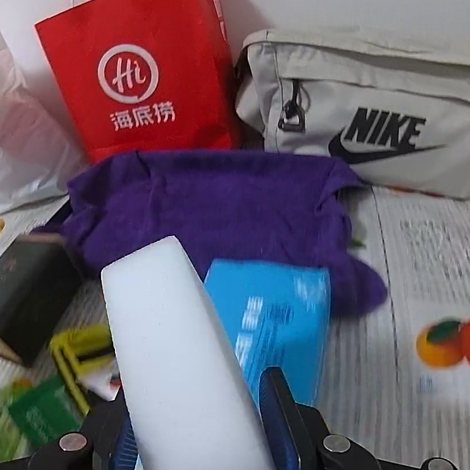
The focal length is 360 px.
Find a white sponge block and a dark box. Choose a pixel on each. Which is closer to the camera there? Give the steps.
White sponge block: at (196, 422), depth ~ 8.5 cm
Dark box: at (12, 312), depth ~ 27.8 cm
Comparison: 8.5 < 27.8
Answer: white sponge block
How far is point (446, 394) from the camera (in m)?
0.206
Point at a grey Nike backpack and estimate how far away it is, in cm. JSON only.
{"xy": [420, 117], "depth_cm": 30.8}
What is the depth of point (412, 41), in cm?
29.4
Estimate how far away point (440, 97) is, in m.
0.291
